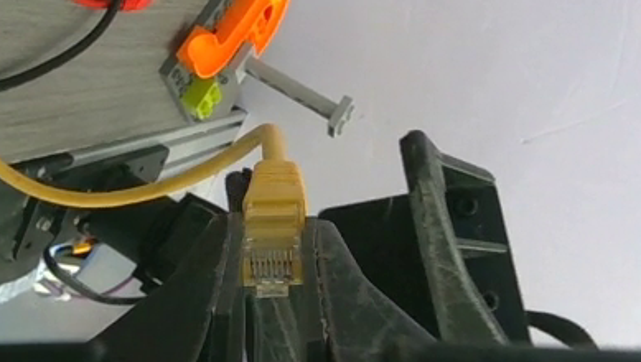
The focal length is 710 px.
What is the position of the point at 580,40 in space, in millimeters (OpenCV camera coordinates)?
(274, -150, 761)

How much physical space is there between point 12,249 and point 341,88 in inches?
17.23

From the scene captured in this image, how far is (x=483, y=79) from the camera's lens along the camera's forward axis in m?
0.79

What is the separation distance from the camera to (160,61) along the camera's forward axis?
585 mm

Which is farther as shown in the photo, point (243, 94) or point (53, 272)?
point (243, 94)

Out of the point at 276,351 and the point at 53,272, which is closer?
the point at 276,351

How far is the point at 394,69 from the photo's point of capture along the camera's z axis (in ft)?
2.67

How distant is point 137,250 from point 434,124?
0.39 m

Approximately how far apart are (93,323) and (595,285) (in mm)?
553

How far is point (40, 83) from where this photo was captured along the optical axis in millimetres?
440

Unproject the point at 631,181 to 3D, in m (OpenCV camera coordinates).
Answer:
(0.330, 0.000, 0.776)

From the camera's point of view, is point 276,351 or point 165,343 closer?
point 165,343

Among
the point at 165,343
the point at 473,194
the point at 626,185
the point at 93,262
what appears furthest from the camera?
the point at 626,185

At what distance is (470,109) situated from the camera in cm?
80.3

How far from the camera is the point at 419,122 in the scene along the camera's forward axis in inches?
32.30

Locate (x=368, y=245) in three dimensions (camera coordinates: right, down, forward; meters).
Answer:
(0.016, 0.021, 0.241)

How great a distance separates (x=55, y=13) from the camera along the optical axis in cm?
41.4

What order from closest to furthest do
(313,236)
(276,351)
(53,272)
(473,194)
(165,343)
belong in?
(165,343)
(313,236)
(276,351)
(473,194)
(53,272)

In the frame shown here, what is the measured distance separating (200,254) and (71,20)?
0.36 m

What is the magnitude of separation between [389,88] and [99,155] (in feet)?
1.21

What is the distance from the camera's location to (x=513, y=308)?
0.796 feet

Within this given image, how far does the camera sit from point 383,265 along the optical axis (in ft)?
0.79

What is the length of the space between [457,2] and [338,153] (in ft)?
0.72
